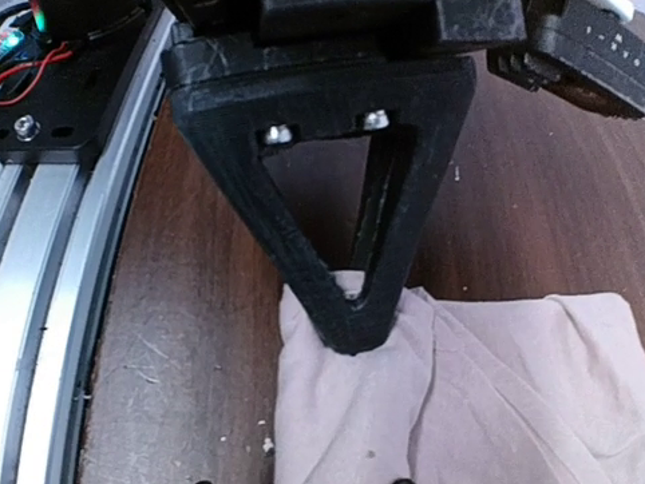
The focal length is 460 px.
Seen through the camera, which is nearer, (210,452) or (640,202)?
(210,452)

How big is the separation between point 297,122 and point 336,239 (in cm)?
8.0

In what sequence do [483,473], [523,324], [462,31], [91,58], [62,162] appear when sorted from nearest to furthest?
[462,31] < [483,473] < [523,324] < [62,162] < [91,58]

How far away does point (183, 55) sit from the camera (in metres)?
0.083

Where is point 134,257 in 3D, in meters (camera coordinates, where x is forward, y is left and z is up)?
(0.157, 0.069, -0.005)

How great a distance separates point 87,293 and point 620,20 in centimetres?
19.7

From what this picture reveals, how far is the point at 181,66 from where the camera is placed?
8.4 cm

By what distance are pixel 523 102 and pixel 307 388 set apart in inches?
7.69

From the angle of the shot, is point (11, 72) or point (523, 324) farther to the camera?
point (11, 72)

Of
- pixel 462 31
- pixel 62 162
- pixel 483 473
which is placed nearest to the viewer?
pixel 462 31

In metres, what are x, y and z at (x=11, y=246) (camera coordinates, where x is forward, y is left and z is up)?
(0.152, 0.123, -0.001)

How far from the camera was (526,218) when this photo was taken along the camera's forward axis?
0.184 meters

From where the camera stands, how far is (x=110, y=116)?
0.182m

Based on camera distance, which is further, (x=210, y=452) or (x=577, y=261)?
(x=577, y=261)

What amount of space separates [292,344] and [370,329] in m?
0.022

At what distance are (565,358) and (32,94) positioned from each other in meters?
0.254

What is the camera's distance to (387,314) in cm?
12.0

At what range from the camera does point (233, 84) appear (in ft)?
0.283

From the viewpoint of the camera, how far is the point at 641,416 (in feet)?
0.412

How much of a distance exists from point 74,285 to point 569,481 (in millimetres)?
182

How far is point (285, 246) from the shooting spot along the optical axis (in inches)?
4.20

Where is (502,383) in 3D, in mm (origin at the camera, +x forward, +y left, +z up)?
(135, -59, -45)

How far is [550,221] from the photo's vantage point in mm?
185
